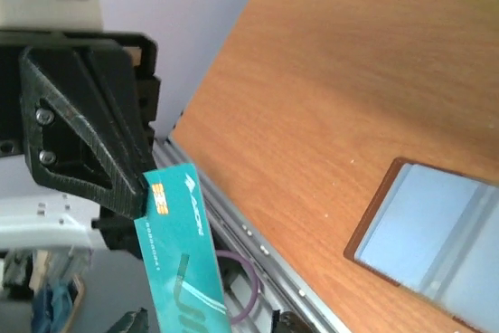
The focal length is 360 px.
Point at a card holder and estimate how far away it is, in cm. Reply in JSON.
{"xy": [425, 235], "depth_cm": 28.0}
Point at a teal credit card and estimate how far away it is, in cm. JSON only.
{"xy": [174, 233], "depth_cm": 12.2}
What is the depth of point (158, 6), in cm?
61.8
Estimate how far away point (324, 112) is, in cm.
40.5
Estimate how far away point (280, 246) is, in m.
0.399
